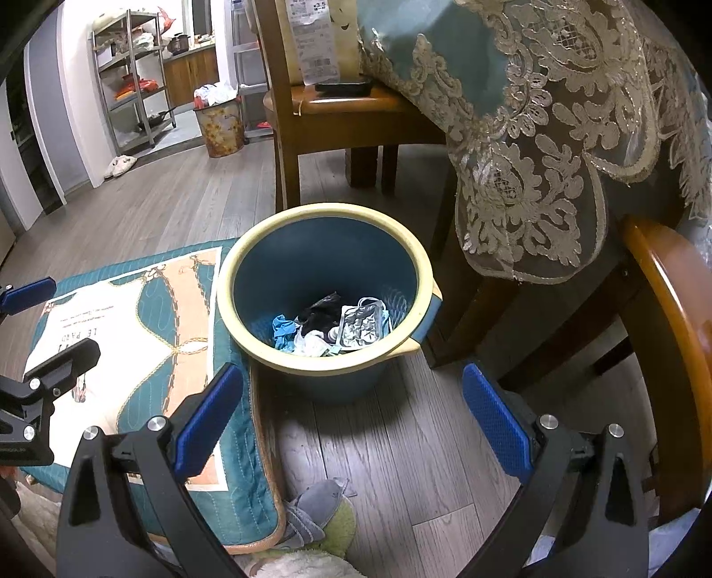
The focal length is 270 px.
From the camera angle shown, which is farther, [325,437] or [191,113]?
[191,113]

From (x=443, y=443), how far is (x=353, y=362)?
0.319m

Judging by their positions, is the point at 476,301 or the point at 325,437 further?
the point at 325,437

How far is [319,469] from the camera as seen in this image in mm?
392

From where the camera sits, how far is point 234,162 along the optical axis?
3.618 ft

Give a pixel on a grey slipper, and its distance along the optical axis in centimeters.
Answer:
(312, 511), 27.0 centimeters

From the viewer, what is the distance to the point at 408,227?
793 millimetres

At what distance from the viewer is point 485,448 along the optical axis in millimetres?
406

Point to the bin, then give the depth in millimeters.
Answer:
(326,363), 244 millimeters

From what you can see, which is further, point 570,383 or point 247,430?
point 570,383

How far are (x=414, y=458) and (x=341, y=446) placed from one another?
0.433 ft

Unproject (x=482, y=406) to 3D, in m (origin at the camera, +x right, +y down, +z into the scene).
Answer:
(0.049, 0.044, 0.089)

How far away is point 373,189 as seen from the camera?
923mm

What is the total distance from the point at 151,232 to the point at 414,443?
104.1 cm

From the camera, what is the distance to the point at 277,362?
0.241 metres

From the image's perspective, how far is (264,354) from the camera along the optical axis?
24.6 centimetres

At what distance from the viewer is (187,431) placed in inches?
2.44

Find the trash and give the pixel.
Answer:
(331, 327)

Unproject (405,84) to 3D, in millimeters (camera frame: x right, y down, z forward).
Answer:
(73, -289, 297)

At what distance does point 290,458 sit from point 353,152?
0.859 m
